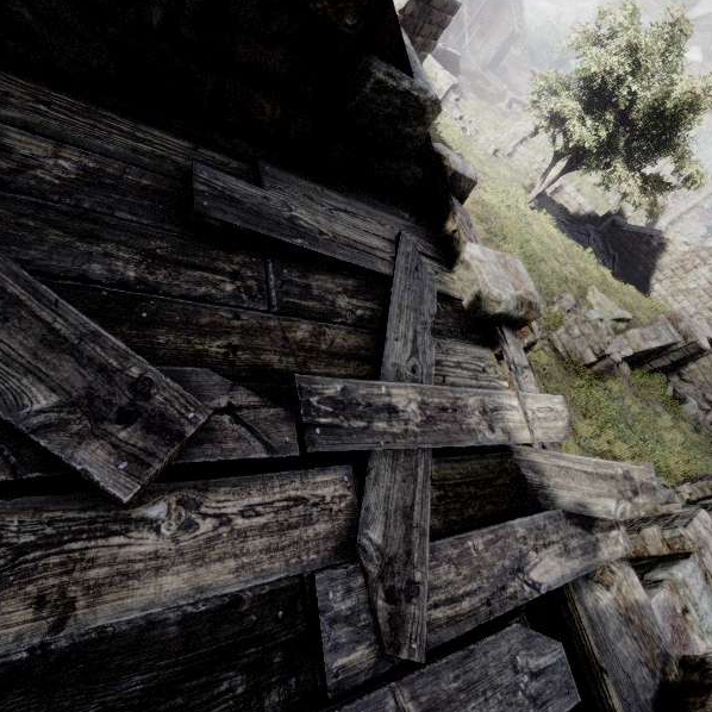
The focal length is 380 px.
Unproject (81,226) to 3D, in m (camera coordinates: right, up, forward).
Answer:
(-1.17, 0.55, 1.62)

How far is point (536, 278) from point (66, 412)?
13.7 metres

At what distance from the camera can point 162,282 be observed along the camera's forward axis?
1705 millimetres

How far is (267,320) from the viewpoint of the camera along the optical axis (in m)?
1.93

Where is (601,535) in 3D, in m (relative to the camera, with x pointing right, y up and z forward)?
(1.65, -1.20, 2.59)

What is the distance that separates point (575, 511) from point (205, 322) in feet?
8.19

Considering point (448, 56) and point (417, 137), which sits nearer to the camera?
point (417, 137)

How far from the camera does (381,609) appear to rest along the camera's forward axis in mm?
1502

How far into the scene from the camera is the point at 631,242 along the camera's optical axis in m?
24.8

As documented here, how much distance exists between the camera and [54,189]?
5.35 ft

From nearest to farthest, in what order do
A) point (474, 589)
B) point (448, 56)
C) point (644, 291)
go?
point (474, 589) < point (644, 291) < point (448, 56)

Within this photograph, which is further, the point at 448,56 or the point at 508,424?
the point at 448,56

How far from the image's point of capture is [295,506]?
5.03 feet

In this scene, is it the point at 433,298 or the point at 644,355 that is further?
the point at 644,355

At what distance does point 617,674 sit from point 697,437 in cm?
1501

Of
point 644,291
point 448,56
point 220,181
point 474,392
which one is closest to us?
point 220,181

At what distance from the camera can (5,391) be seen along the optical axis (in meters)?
1.09

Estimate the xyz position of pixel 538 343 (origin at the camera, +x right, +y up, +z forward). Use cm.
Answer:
(548, 38, 1143)

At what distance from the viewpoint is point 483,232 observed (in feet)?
44.0

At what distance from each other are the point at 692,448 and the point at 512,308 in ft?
46.4

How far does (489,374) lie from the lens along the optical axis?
2775 millimetres

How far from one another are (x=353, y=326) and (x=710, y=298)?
1232 inches

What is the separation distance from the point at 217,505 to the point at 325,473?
1.52 feet
